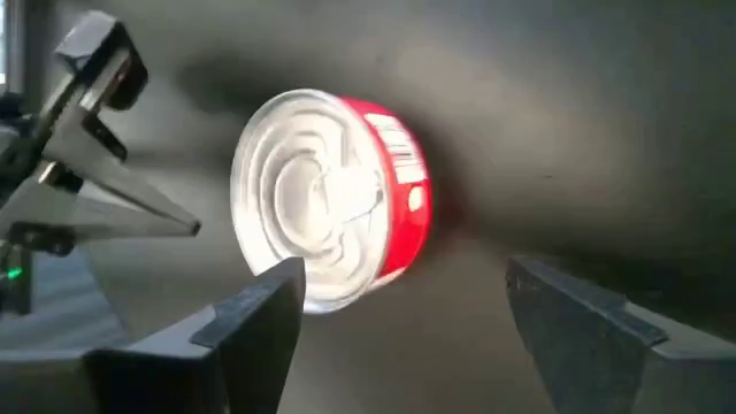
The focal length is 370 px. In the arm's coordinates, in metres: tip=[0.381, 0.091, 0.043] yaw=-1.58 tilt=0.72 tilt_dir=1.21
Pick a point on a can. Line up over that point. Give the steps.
Can: pixel (334, 201)
Where the gripper would land: (481, 241)
Offset right in the picture ≈ -0.043 m
Offset up in the picture ≈ 0.016 m
Picture right, in the arm's axes = (cos(yaw), sin(yaw)) = (cos(-1.58), sin(-1.58)) = (-0.009, -1.000)
Picture up, in the arm's axes = (-sin(yaw), cos(yaw)) = (1.000, -0.009)
Move = offset right · picture right + offset up · picture up = -0.043 · (-0.009, -1.000) + 0.016 · (1.000, -0.009) = (0.016, 0.043) m
New position = tip + move = (0.381, 0.091) + (0.016, 0.043) = (0.397, 0.134) m
Distance to move = √(0.016² + 0.043²) = 0.046 m
Lined up before the move (within 0.02 m)? 0.046 ≥ 0.02, so no
